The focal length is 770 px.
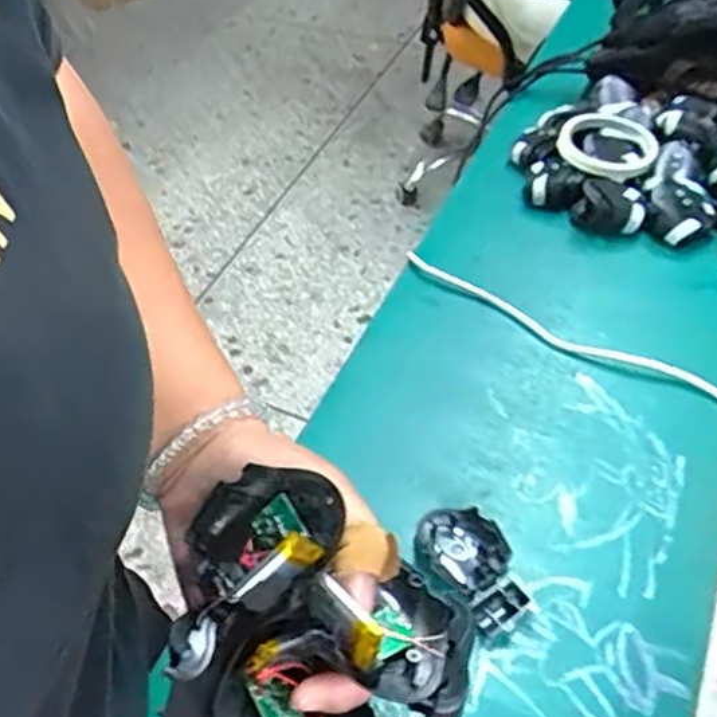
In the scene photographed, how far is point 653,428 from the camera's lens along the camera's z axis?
1.989 ft

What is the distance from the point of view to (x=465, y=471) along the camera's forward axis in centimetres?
57.3

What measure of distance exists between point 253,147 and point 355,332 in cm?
77.5

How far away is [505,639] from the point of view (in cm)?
49.3

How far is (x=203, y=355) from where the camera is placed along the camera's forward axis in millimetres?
339

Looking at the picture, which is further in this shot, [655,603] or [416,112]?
[416,112]

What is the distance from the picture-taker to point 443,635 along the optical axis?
288 mm

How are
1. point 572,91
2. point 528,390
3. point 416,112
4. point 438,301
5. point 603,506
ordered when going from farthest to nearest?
point 416,112 → point 572,91 → point 438,301 → point 528,390 → point 603,506

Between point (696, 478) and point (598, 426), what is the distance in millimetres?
75

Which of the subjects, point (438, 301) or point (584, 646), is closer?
point (584, 646)

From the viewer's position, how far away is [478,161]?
33.36 inches

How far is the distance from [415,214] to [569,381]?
4.342 feet

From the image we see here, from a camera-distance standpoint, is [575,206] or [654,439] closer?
[654,439]

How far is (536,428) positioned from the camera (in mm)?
605

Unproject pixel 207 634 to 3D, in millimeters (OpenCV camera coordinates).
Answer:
(-55, 100, 274)

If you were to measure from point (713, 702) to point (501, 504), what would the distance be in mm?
169

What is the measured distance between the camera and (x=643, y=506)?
559 mm

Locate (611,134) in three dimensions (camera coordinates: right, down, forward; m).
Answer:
(0.254, -0.226, 0.812)

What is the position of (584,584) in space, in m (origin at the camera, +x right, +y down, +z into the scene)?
(0.147, 0.148, 0.518)

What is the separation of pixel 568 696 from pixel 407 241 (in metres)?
1.513

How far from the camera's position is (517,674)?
0.479m

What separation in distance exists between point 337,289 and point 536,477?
1.204 meters

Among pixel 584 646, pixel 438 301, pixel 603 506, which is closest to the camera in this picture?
pixel 584 646
